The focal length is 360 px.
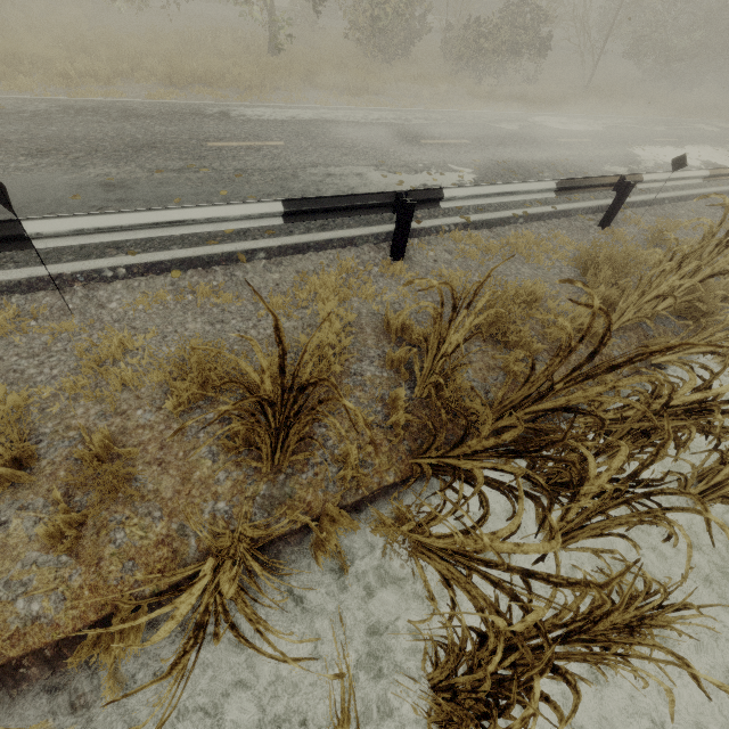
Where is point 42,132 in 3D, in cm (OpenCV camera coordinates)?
(-572, -412, 648)

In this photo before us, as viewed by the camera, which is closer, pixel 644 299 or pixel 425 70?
pixel 644 299

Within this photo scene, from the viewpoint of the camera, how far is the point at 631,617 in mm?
2531

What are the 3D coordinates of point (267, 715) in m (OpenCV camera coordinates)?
(-0.64, 2.31, 2.40)

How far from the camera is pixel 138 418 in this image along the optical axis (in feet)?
10.5

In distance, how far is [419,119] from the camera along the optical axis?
1093 centimetres

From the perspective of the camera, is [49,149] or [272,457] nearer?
[272,457]

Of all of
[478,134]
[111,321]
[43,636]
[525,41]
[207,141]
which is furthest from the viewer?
[525,41]

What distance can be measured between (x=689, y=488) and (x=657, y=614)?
2.22 metres

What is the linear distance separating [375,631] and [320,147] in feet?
27.8

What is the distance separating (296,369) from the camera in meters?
1.84

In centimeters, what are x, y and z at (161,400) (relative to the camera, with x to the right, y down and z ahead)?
(-187, 33, 335)

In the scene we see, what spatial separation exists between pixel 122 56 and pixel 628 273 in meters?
14.8

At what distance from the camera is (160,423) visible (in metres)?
3.19

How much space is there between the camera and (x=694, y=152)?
1265cm

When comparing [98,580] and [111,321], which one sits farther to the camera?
[111,321]

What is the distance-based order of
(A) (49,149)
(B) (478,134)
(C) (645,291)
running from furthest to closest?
(B) (478,134) → (A) (49,149) → (C) (645,291)

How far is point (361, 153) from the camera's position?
796 cm

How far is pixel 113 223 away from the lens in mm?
3768

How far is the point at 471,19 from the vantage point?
687 inches

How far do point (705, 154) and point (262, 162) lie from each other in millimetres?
15334

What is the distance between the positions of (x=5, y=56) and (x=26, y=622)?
13838 millimetres

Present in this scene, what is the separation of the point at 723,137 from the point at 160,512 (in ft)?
77.5
